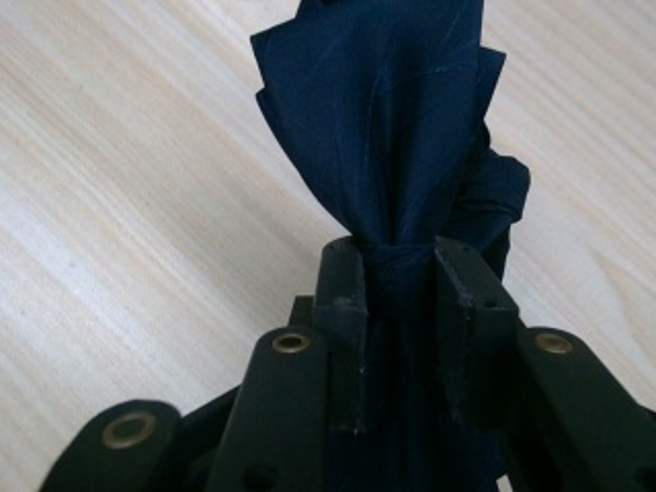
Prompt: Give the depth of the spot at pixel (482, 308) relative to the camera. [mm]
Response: 72 mm

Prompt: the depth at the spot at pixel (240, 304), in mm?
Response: 167 mm

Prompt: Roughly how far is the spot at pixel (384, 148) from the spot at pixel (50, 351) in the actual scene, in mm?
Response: 140 mm

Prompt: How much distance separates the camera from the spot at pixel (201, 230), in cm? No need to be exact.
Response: 17 cm

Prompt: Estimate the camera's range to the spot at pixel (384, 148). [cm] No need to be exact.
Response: 9 cm

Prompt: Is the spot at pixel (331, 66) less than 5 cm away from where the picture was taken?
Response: Nope

